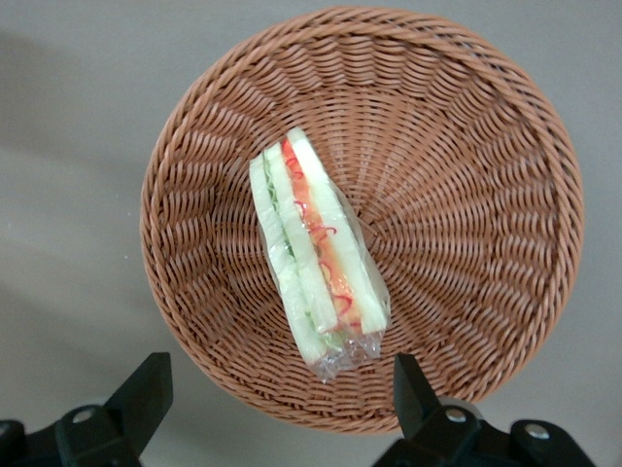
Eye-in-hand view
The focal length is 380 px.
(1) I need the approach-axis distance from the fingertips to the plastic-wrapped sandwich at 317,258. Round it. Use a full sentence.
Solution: Along the tool axis, the plastic-wrapped sandwich at 317,258 sits beyond the tool tip by 2 in.
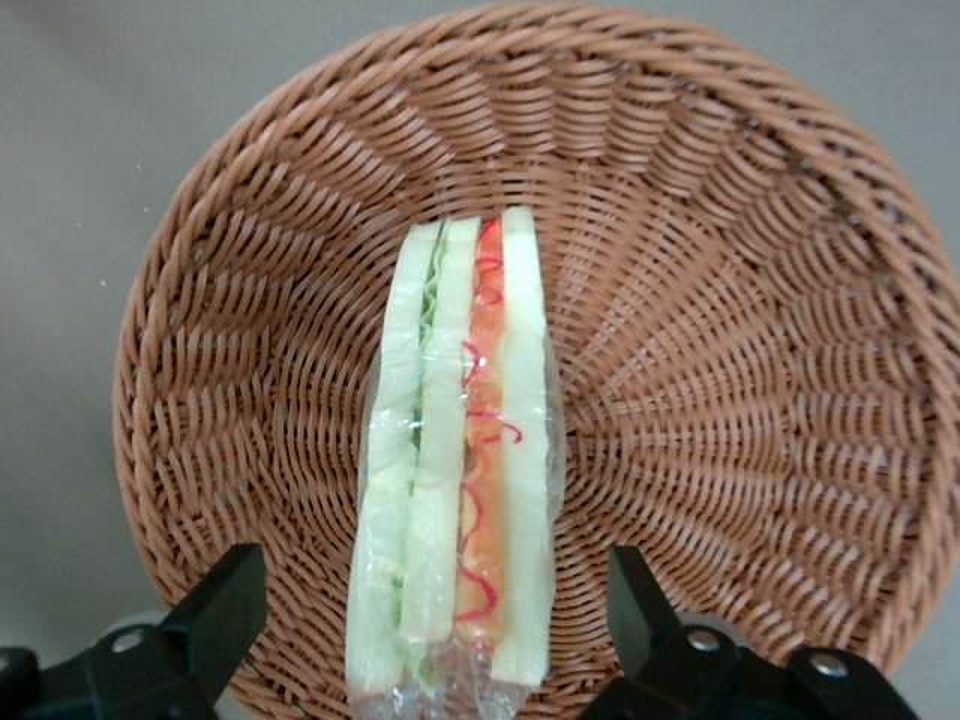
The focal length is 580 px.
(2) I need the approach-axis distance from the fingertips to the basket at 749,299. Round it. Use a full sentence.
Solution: Along the tool axis, the basket at 749,299 sits beyond the tool tip by 3 in.
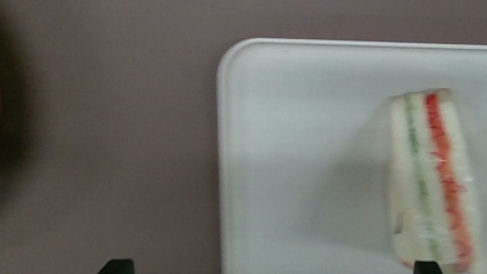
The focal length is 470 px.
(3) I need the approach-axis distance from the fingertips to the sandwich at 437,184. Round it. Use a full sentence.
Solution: Along the tool axis, the sandwich at 437,184 sits beyond the tool tip by 7 in.
